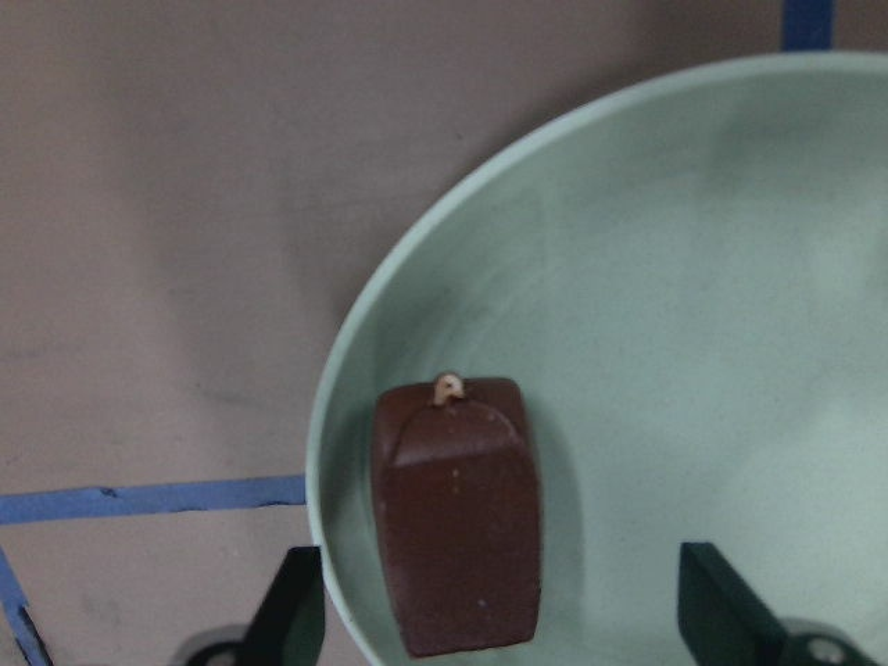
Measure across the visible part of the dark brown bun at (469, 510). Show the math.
Physical size ≈ 3.3 cm
Edge pixels: (376, 524), (538, 501)
Size in pixels = √((538 − 376)² + (524 − 501)²) = 164 px
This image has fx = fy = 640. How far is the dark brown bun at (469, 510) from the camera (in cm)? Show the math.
Distance from the camera = focal length × physical size ÷ size in pixels = 640 × 3.3 ÷ 164 = 12.9 cm
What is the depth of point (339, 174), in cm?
14.9
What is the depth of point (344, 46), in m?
0.139
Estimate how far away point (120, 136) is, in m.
0.151
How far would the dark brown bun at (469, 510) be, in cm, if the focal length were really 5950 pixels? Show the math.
Distance from the camera = focal length × physical size ÷ size in pixels = 5950 × 3.3 ÷ 164 = 119.7 cm
